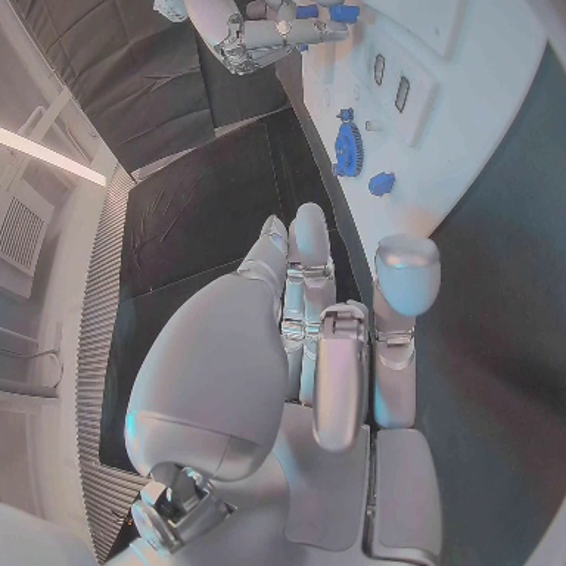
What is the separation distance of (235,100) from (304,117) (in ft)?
3.222

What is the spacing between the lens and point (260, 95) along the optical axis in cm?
109.7

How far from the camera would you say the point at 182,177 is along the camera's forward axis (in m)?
1.106

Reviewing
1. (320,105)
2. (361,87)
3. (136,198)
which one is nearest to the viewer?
(361,87)

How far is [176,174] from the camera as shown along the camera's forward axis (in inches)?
44.37

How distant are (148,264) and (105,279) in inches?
23.03

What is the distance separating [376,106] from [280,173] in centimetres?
88.4

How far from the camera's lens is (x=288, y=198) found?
0.937m

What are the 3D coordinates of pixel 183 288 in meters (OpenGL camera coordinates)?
(-0.482, -0.020, -0.892)

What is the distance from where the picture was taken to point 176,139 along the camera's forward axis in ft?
3.588

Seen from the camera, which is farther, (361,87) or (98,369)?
(98,369)

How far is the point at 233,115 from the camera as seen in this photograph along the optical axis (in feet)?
3.784

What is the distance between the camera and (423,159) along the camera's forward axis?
0.429ft

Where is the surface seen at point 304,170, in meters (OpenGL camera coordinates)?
(0.116, 0.465, -0.973)

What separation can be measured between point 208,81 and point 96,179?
1540 millimetres

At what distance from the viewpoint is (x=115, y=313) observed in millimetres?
1012

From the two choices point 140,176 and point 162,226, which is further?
point 140,176

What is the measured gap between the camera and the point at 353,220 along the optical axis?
0.298 m

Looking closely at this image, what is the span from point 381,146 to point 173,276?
3.268 feet

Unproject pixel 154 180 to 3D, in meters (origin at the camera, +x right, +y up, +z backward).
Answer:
(-0.904, 0.593, -1.164)

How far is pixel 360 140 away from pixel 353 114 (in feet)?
0.108

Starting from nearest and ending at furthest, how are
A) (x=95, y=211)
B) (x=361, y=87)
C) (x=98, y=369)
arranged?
(x=361, y=87) < (x=98, y=369) < (x=95, y=211)

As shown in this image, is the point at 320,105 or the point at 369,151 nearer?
the point at 369,151
